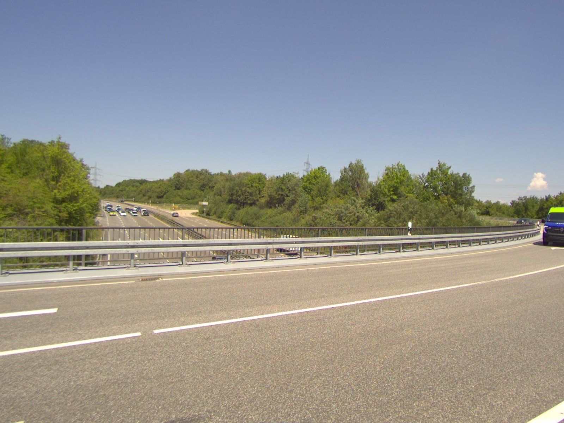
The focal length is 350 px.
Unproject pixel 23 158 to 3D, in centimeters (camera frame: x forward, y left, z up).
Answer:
(4461, 3293, 646)

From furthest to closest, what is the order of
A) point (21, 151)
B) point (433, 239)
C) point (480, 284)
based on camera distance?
1. point (21, 151)
2. point (433, 239)
3. point (480, 284)

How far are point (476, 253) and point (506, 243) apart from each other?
24.2ft

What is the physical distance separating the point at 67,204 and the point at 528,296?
3387 centimetres

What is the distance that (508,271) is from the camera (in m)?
9.75

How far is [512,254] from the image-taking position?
47.0 feet

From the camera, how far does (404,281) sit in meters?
7.86

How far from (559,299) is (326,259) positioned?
632 centimetres

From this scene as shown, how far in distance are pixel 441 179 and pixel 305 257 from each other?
57597 mm

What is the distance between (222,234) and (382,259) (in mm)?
5417

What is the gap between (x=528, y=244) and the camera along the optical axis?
783 inches

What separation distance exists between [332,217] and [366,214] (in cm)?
884

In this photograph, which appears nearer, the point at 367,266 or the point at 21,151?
the point at 367,266

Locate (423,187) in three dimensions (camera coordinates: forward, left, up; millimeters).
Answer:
(64097, -26315, 4349)

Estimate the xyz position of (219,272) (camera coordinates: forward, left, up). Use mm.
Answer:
(8716, 1570, -1470)

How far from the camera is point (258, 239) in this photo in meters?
10.7

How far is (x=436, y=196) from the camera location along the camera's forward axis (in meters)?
58.8

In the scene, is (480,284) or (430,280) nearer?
(480,284)

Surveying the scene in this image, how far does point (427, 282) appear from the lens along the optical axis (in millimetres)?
7908

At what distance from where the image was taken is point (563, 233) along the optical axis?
21583 millimetres

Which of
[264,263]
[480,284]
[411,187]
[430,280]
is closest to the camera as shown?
[480,284]

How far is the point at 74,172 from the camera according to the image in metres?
33.1
